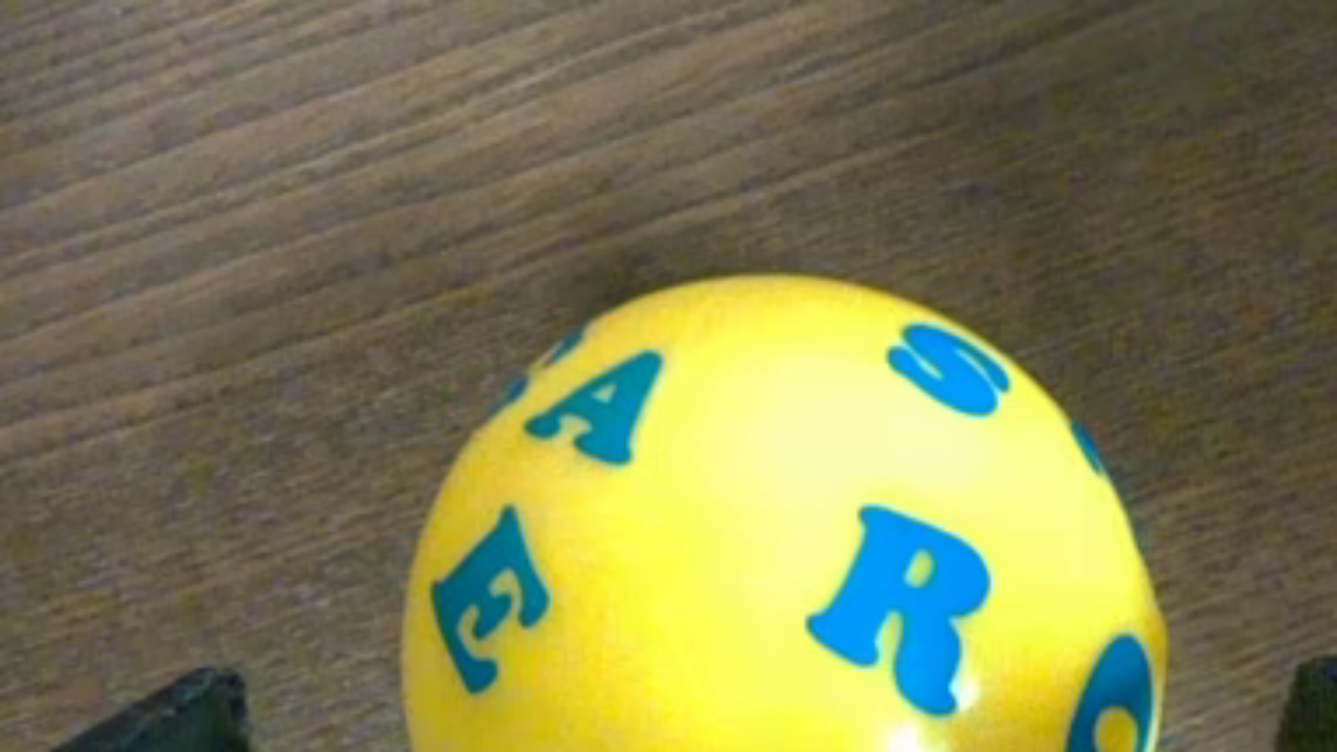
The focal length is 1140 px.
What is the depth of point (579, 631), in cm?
8.7
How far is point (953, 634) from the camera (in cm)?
8.5
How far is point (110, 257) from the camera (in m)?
0.157
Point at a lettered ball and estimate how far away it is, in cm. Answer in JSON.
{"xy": [789, 631], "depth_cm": 8.4}
